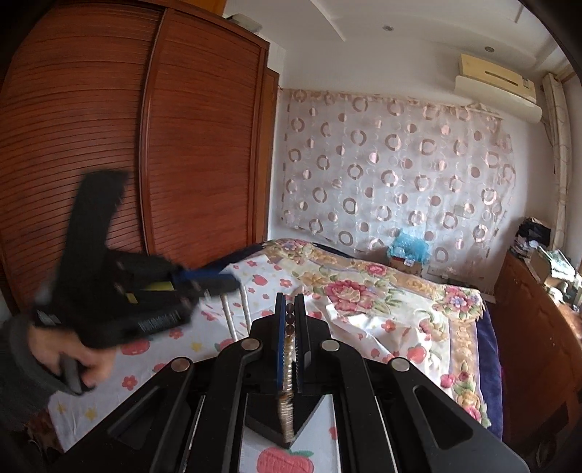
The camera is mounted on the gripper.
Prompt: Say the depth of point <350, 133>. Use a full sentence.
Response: From the viewpoint of this photo, point <350, 133> is 1.78 m away.

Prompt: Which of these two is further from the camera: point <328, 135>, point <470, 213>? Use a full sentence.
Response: Depth comparison of point <328, 135> and point <470, 213>: the farther is point <328, 135>.

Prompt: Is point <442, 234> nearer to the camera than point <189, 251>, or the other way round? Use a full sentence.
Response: Looking at point <189, 251> and point <442, 234>, what sits nearer the lens is point <189, 251>.

